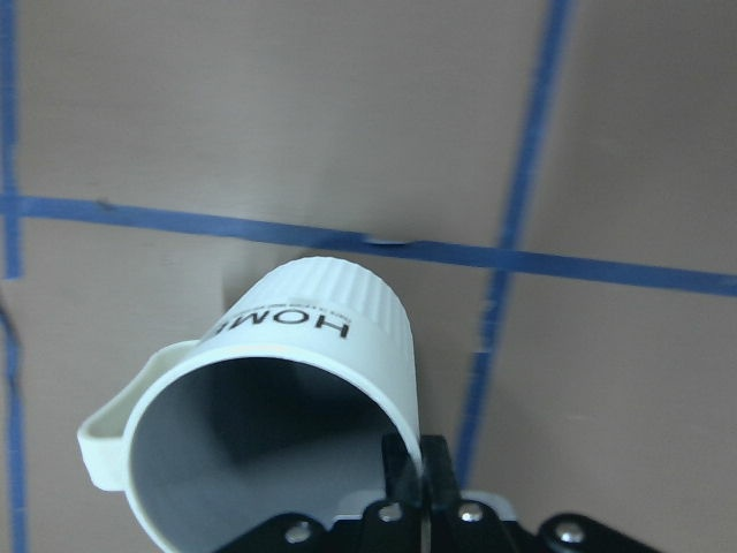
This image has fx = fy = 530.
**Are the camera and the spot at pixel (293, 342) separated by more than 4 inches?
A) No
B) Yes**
B

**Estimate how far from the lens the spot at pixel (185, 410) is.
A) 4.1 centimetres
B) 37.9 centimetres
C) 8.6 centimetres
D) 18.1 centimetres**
D

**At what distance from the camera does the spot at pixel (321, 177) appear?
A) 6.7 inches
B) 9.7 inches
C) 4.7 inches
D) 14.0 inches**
B

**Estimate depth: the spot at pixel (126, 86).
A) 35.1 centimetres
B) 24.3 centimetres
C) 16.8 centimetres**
B

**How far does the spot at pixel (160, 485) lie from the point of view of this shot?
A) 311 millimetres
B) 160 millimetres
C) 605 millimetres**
B

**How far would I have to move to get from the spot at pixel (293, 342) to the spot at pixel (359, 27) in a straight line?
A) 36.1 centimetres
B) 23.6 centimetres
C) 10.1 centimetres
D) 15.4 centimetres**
D

